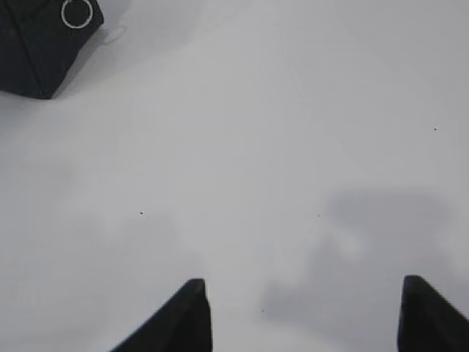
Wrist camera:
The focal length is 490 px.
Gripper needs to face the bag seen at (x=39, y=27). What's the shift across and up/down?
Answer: 0.222 m left, then 0.040 m up
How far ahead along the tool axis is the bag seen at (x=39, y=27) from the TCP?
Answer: 0.360 m
